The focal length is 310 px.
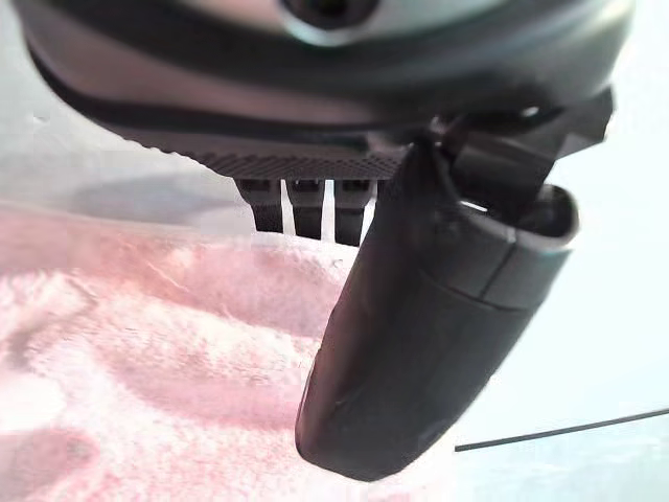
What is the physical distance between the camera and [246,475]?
15.3 cm

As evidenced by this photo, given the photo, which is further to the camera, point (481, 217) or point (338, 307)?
point (338, 307)

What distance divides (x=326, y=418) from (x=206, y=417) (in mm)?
91

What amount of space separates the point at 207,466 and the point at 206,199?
0.535ft

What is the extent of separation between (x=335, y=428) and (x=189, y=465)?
103mm

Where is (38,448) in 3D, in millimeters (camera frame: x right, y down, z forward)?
(-130, 80, 136)

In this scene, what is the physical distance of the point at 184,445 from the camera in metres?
0.148

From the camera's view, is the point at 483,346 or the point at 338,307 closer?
the point at 483,346

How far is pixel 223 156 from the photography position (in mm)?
69

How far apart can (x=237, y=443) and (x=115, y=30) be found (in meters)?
0.163

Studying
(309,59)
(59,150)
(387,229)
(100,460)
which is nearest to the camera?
(309,59)

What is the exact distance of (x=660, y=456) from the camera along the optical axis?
1.177 ft

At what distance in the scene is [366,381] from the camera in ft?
0.245

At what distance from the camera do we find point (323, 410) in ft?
0.292

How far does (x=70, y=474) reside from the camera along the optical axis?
0.137 m

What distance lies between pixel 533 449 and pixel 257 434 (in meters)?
0.302

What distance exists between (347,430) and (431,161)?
0.230 ft

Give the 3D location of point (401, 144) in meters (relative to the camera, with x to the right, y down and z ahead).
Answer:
(0.012, -0.022, 0.058)

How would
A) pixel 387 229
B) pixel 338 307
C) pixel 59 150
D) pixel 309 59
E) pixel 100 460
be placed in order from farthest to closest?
pixel 59 150 > pixel 100 460 > pixel 338 307 > pixel 387 229 > pixel 309 59

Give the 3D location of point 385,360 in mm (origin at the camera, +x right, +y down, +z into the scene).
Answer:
(11, 21, 69)

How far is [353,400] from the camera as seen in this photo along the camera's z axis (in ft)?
0.260

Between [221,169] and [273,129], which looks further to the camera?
[221,169]

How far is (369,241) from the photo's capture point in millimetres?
69
